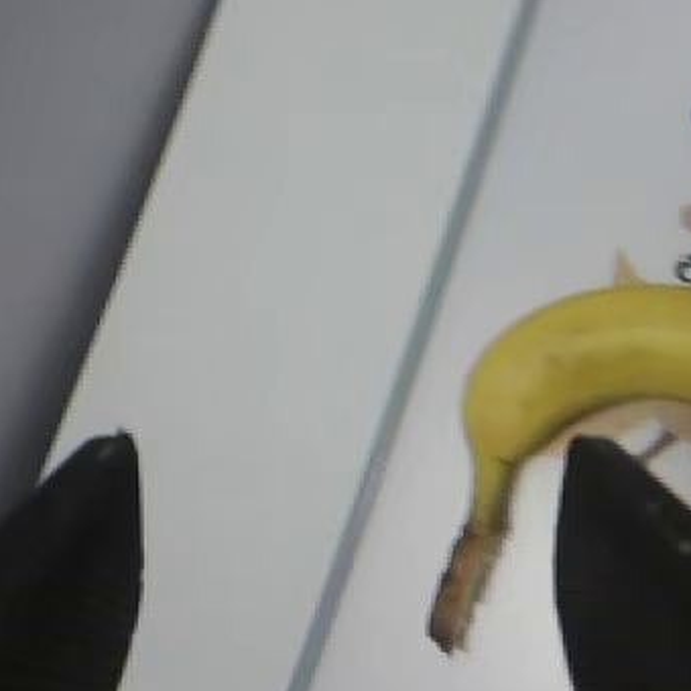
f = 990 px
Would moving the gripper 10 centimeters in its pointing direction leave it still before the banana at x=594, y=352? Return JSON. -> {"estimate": true}
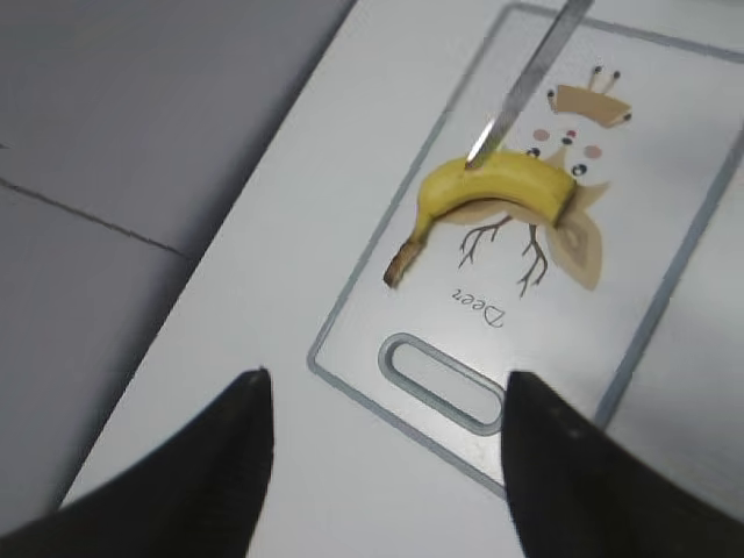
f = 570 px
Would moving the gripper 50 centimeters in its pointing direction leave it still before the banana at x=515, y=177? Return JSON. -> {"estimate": false}
